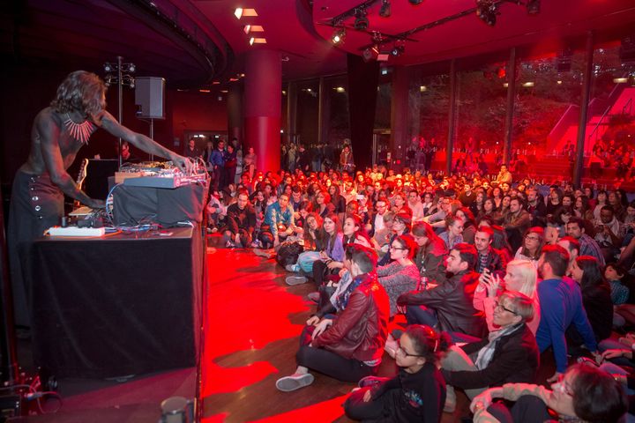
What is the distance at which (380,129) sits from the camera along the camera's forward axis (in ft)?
56.0

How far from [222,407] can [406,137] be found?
13.8 meters

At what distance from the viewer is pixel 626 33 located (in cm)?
970

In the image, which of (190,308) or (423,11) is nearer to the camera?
(190,308)

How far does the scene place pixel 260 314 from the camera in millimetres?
4727

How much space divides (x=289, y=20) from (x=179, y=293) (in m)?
9.02

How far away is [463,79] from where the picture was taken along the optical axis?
1384 cm

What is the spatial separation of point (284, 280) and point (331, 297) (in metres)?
2.01

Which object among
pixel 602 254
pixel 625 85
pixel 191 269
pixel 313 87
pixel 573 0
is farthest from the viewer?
pixel 313 87

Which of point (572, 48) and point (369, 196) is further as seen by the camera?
point (572, 48)

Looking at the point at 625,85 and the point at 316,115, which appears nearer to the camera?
the point at 625,85

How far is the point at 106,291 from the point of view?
7.58 feet

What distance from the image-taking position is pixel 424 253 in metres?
5.10

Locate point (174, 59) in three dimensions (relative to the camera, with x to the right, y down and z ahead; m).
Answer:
(-3.57, -3.79, 11.15)

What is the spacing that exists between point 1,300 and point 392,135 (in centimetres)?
1477

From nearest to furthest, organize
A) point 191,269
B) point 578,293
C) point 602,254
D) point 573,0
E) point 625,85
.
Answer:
point 191,269, point 578,293, point 602,254, point 573,0, point 625,85

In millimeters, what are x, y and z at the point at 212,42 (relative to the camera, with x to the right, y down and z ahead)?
(-2795, -4479, 11859)

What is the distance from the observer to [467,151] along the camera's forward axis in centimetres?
1384

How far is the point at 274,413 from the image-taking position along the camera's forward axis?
2967 millimetres

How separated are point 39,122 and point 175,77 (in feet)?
44.5

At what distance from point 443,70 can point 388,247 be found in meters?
10.3

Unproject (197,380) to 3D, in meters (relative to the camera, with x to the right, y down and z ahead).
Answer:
(-0.66, 0.92, 2.43)

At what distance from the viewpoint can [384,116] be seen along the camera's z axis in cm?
1697
